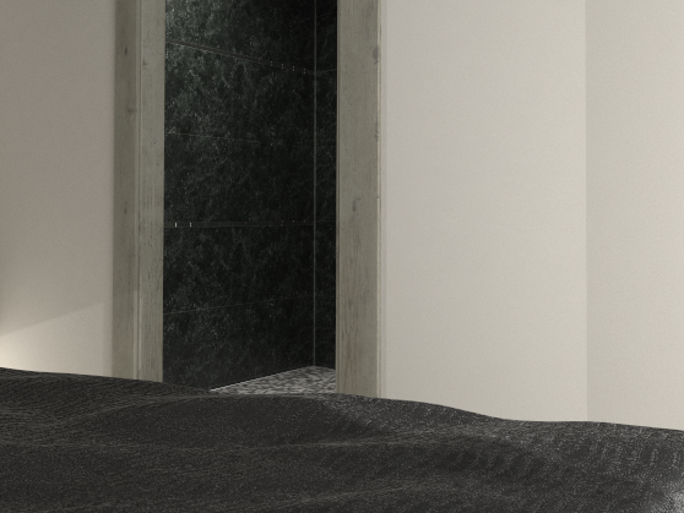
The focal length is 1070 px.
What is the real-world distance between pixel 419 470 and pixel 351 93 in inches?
103

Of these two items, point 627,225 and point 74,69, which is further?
point 74,69

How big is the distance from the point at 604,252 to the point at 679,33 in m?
0.74

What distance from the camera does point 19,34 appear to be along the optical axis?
5271mm

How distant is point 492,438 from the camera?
163 centimetres

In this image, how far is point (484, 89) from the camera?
3.65 metres

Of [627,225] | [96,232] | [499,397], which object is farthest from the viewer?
[96,232]

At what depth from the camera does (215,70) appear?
692 cm

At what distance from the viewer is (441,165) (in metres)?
3.74

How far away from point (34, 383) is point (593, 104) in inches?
80.1

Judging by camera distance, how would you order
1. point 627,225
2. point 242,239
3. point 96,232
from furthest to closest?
point 242,239 → point 96,232 → point 627,225

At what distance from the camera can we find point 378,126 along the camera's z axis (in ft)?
12.6

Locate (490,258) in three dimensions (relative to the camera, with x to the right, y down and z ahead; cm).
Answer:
(51, 1, 366)

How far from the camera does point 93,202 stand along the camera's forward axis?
4.93m

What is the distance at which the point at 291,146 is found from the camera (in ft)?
25.4

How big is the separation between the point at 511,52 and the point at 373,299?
3.33 feet

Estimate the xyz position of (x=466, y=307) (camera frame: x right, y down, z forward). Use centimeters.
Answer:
(43, 18, 371)

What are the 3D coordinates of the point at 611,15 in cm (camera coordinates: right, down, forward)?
(88, -79, 340)

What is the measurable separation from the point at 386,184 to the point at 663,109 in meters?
1.03

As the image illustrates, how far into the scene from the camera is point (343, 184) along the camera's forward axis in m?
3.96

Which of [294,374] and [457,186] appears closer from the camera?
[457,186]

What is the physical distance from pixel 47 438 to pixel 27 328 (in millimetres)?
3712

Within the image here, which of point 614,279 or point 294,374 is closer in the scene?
point 614,279
